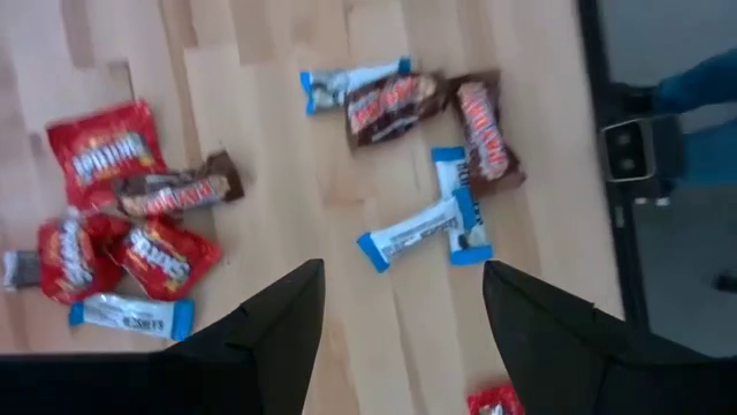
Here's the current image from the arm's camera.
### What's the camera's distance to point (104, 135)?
It's 0.287 m away.

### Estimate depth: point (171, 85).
It's about 0.296 m away.

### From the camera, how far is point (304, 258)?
Approximately 0.302 m.

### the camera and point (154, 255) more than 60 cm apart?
no

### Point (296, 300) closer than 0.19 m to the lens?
yes

